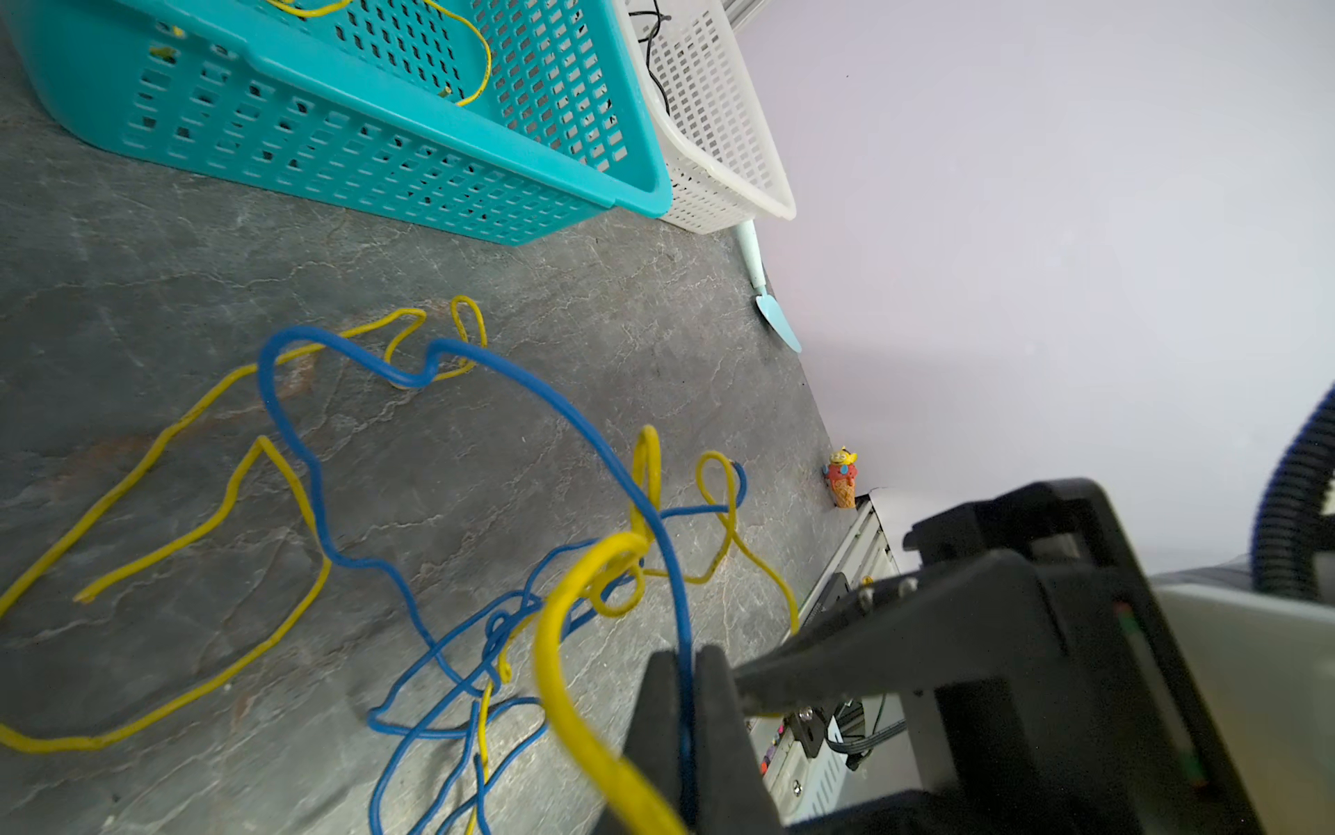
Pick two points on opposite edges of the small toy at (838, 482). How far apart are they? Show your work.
Physical span ~ 7.0 cm
Edges: (838, 506), (840, 448)
Apparent span = sqrt((840 - 838)**2 + (506 - 448)**2) = 58 px
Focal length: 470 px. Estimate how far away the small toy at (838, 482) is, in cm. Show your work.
Distance from the camera = focal length * physical span / apparent span = 470 * 7.0 / 58 = 56.7 cm
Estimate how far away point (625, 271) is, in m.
0.408
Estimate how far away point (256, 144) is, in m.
0.175
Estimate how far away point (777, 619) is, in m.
0.420
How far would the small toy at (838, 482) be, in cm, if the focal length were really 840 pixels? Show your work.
Distance from the camera = focal length * physical span / apparent span = 840 * 7.0 / 58 = 101.4 cm
